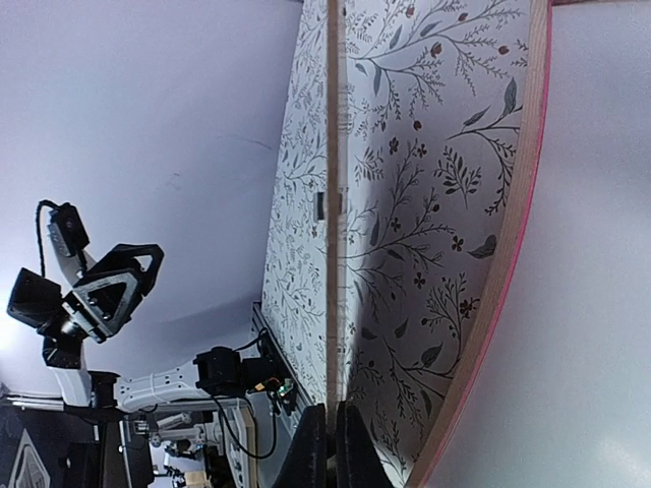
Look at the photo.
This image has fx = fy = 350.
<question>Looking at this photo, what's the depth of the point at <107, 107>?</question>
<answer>The camera is 56.1 cm from the point at <107, 107>.</answer>
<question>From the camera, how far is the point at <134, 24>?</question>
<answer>That's 53.0 cm.</answer>
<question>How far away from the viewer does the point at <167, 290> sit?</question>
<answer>The point at <167, 290> sits about 72.4 cm away.</answer>
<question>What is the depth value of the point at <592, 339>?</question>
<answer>It's 15.0 cm away.</answer>
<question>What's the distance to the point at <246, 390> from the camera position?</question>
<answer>I'd say 58.7 cm.</answer>
